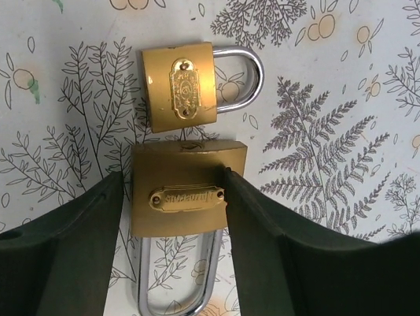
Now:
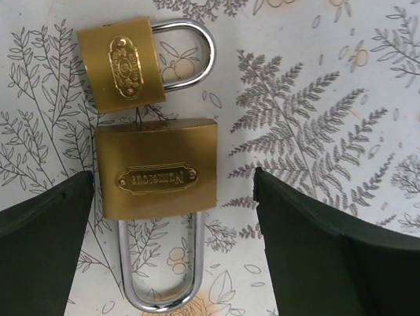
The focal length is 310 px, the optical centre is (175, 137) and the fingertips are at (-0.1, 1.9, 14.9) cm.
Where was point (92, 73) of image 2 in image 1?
[153, 93]
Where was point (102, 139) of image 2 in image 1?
[145, 156]
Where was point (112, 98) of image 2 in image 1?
[168, 118]
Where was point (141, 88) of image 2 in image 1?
[197, 110]
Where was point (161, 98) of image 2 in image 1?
[213, 120]
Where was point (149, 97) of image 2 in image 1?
[202, 118]
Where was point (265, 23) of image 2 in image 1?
[303, 54]
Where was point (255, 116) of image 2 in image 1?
[285, 137]
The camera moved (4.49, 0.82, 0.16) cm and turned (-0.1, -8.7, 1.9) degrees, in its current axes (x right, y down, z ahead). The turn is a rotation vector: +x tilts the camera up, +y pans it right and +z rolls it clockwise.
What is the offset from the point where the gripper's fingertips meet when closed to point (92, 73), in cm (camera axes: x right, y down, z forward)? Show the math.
Match in image 1: (153, 93)
Lens distortion: small
Without the rotation = (153, 93) rotated by (0.1, 8.7, -1.9) degrees = (199, 92)
Disparity in x = 199 - 92 = 107 px
Pixels from centre = 199 - 175 = 24 px
Depth = (focal length * move right - pixels from centre * move ahead) / disparity = (310 * 4.49 - 24 * 0.16) / 107 = (1391.9 - 3.84) / 107 = 1388.06 / 107 = 13.0 cm
Right of the camera = (x - centre x) * depth / focal length = (92 - 175) * 13.0 / 310 = -3.5 cm
Down from the camera = (y - centre y) * depth / focal length = (73 - 137) * 13.0 / 310 = -2.7 cm
From the fingertips = (right, down, depth) - fingertips = (-3.5, -2.7, 13.0) - (-0.1, 1.9, 14.9) = (-3.4, -4.6, -1.9) cm
Between the fingers? no
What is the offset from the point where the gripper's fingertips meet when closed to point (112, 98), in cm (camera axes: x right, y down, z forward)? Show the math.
Match in image 1: (168, 118)
Lens distortion: small
Without the rotation = (168, 118) rotated by (0.1, 8.7, -1.9) degrees = (215, 117)
Disparity in x = 215 - 112 = 103 px
Pixels from centre = 215 - 175 = 40 px
Depth = (focal length * move right - pixels from centre * move ahead) / disparity = (310 * 4.49 - 40 * 0.16) / 103 = (1391.9 - 6.4) / 103 = 1385.5 / 103 = 13.5 cm
Right of the camera = (x - centre x) * depth / focal length = (112 - 175) * 13.5 / 310 = -2.7 cm
Down from the camera = (y - centre y) * depth / focal length = (98 - 137) * 13.5 / 310 = -1.7 cm
From the fingertips = (right, down, depth) - fingertips = (-2.7, -1.7, 13.5) - (-0.1, 1.9, 14.9) = (-2.6, -3.6, -1.4) cm
Between the fingers? no
